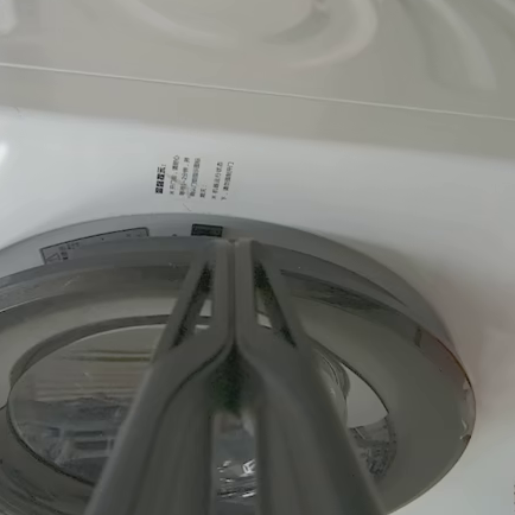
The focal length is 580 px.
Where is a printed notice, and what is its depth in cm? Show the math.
Position in the image: (192, 177)
Edges: (155, 175), (233, 180)
Span in pixels = √((233 − 155)² + (180 − 175)²) = 78 px
True span ≈ 5.1 cm
Distance from the camera = focal length × true span / span in pixels = 580 × 5.1 / 78 = 37.9 cm
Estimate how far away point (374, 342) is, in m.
0.413
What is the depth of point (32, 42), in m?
0.423
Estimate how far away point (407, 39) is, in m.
0.527
